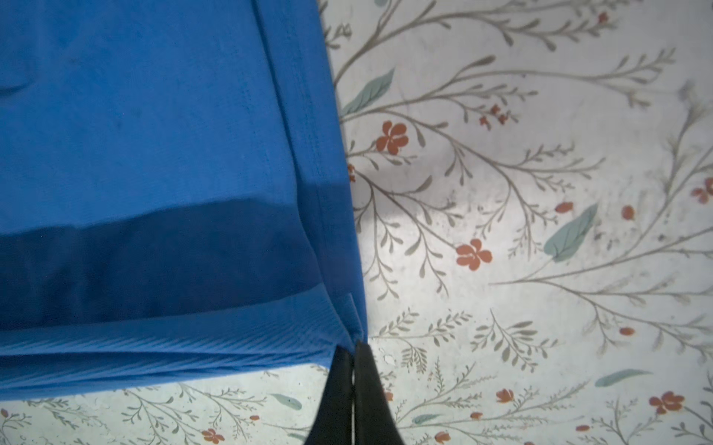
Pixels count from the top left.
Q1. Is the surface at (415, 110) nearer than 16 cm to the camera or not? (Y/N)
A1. Y.

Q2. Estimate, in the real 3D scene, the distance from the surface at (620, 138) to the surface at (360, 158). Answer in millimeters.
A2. I'd say 122 mm.

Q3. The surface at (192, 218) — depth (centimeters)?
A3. 13.1 cm.

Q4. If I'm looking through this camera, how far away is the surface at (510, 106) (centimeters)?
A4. 11.6 cm, roughly.

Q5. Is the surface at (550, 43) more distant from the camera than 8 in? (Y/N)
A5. N.

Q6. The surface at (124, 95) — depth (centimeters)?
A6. The camera is 11.5 cm from the surface at (124, 95).

